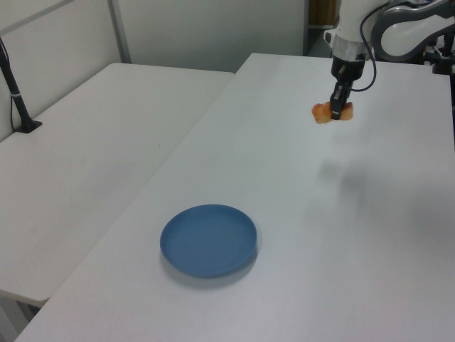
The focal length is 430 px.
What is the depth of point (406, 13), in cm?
84.1
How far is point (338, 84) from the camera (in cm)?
105.4
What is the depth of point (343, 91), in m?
1.056
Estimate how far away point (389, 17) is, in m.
0.847
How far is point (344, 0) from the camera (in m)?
0.932
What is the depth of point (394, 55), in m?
0.870
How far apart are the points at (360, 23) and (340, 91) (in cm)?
17.5
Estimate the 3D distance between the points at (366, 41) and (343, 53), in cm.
5.6
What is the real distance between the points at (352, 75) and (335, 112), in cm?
12.3
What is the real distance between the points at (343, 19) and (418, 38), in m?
0.179
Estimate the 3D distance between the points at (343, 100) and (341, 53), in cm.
13.7
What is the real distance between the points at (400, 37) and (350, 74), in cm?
19.4
